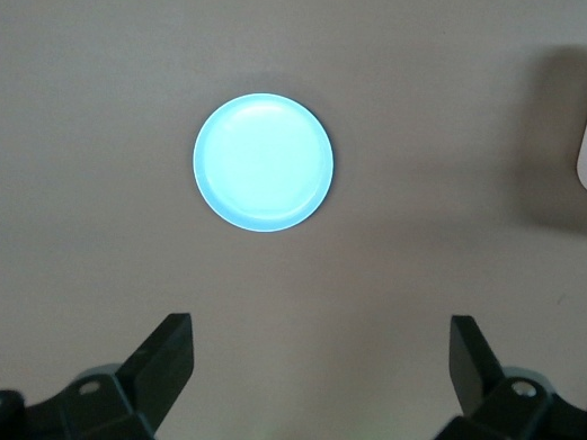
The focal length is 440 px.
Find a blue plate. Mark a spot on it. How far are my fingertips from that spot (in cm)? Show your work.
Where the fingertips would meet: at (320, 339), depth ≈ 16.4 cm
Blue plate: at (263, 150), depth ≈ 59.3 cm
Ahead = object depth - fingertip depth = 59.3 - 16.4 = 42.9 cm
Right of the fingertips ≈ -10.5 cm
Down from the fingertips ≈ -9.6 cm
Distance = √(ahead² + right² + down²) = √(42.9² + (-10.5)² + (-9.6)²) = 45.2 cm
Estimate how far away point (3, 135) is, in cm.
58.2
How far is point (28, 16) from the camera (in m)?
0.561
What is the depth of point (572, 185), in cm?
61.6
